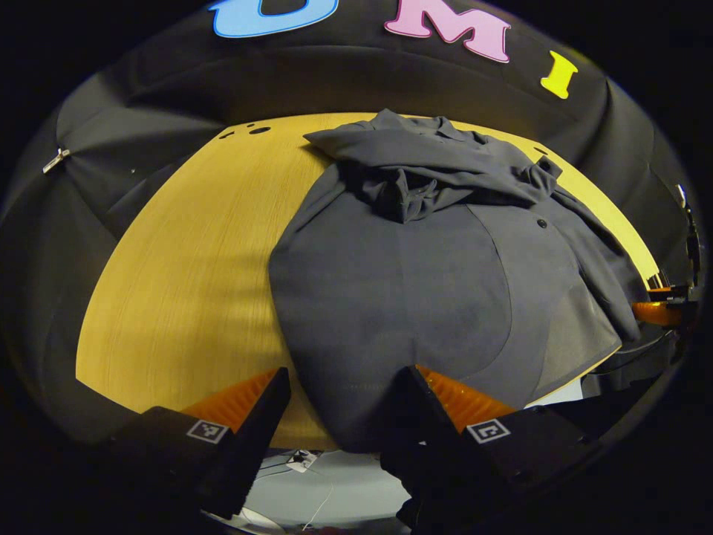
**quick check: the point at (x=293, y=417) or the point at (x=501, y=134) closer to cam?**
the point at (x=293, y=417)

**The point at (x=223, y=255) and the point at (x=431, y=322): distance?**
7.4 inches

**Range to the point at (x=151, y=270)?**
7.1 inches

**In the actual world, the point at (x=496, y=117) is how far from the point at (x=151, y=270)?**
35.9 inches

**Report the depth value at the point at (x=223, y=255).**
7.7 inches

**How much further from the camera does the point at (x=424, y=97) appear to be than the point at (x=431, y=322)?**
13.1 inches

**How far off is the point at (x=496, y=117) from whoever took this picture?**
19.8 inches

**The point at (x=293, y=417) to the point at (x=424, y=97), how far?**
30.9 inches

